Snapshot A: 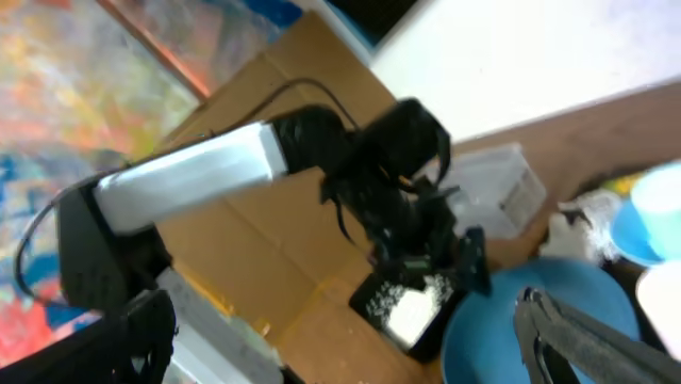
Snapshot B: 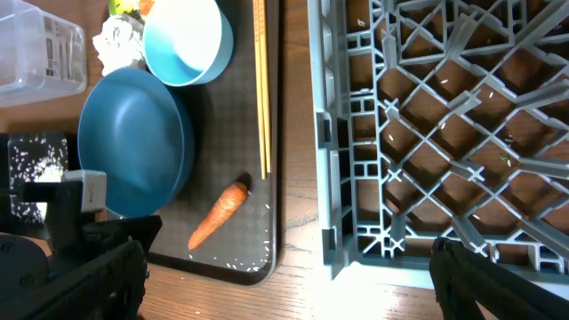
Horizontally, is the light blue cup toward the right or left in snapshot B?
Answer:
Left.
